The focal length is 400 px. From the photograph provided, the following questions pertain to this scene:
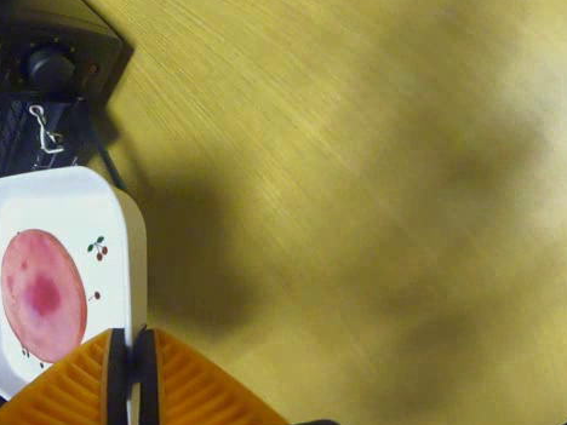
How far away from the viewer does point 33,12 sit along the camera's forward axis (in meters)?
0.203

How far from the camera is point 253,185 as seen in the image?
0.252m

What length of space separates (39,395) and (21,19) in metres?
0.253

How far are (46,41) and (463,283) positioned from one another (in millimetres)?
310

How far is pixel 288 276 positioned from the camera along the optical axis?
0.826ft

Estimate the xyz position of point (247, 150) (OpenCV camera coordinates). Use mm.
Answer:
(-22, -45, 249)

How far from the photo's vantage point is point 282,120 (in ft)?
0.759

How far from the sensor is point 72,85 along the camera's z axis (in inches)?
10.09

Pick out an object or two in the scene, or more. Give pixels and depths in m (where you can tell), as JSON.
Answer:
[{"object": "worktop", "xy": [383, 86], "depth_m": 0.196}, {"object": "ham slice", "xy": [43, 296]}, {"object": "plate", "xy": [61, 208]}]

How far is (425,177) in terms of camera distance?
0.197 meters

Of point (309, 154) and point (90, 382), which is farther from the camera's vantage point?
point (309, 154)

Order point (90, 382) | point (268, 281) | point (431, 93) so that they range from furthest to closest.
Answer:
point (268, 281), point (431, 93), point (90, 382)

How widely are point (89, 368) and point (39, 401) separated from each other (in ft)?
0.082

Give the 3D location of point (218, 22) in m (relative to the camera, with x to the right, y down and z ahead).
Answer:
(-0.035, -0.145, 0.236)

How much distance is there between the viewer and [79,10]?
0.251 metres

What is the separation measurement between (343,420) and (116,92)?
0.346 metres

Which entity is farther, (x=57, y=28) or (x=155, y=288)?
(x=155, y=288)

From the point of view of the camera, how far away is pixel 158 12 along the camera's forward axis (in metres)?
0.260
